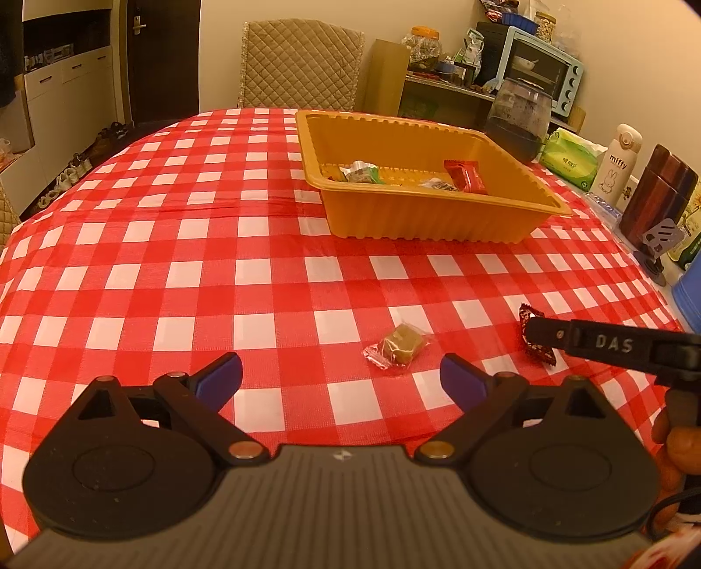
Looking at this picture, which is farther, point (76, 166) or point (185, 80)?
point (185, 80)

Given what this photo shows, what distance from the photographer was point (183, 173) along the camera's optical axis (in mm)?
346

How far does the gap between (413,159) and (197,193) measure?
27.8cm

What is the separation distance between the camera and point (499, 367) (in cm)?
20.7

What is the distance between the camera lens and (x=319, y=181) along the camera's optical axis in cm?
22.2

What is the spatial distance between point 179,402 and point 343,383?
12.4 centimetres

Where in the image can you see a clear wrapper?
[398, 347]

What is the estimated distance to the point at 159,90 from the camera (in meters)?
2.29

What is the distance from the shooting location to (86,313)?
0.618 ft

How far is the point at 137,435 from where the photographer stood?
0.06 meters

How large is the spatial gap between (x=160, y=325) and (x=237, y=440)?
0.548 ft

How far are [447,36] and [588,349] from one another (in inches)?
59.21

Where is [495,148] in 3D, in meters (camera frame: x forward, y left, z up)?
(0.382, -0.208, 0.172)

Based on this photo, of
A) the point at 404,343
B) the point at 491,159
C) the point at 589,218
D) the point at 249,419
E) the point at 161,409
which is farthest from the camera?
the point at 589,218

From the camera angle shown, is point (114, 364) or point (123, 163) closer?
point (114, 364)

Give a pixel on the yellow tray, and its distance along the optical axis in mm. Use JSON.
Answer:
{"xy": [438, 223], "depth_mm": 281}

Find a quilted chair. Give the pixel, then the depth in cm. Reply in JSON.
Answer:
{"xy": [302, 65], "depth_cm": 97.5}

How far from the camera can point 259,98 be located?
1.01 meters

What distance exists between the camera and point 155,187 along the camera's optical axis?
316 mm

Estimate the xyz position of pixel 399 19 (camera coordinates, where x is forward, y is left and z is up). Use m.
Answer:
(1.043, -0.242, 1.083)
